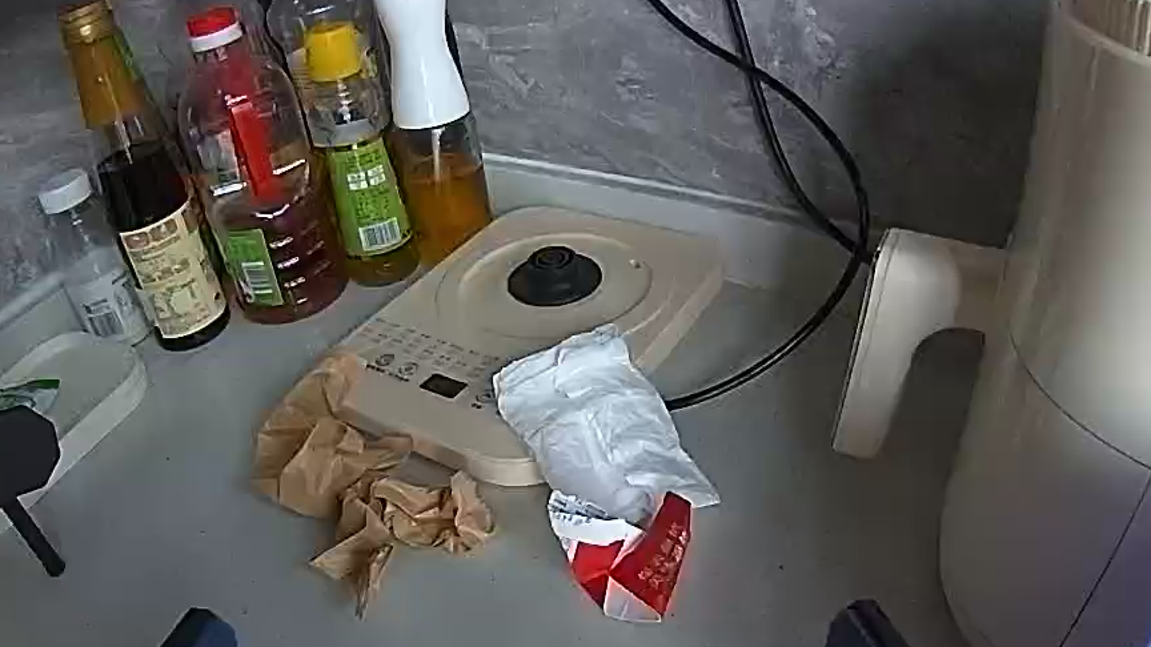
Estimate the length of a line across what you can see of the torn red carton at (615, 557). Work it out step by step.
Physical size ≈ 4.9 cm
Edge pixels: (568, 557), (684, 557)
Size in pixels = 684 − 568 = 116 px
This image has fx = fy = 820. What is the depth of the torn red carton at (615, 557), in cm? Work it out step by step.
Distance = focal length × physical size / size in pixels = 820 × 4.9 / 116 = 34.6 cm
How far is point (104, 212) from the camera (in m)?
0.52
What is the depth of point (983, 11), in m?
0.34
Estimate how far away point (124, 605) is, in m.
0.37
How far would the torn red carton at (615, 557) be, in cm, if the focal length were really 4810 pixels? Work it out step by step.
Distance = focal length × physical size / size in pixels = 4810 × 4.9 / 116 = 203.2 cm
